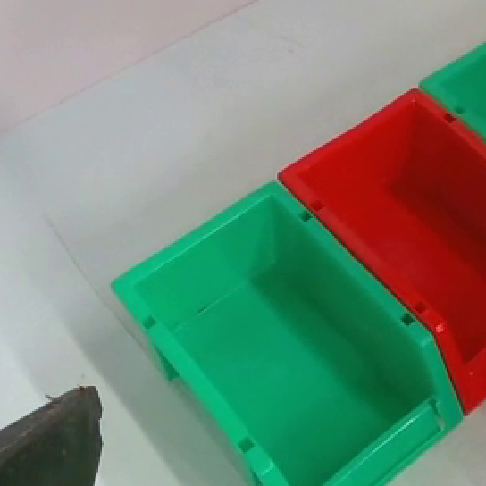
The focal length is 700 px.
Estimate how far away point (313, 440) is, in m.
0.44
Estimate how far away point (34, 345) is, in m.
0.47
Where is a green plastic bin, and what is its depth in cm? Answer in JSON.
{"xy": [324, 383], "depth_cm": 45.7}
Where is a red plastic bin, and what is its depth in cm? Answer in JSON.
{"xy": [461, 236], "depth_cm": 50.9}
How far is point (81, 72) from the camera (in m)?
0.55
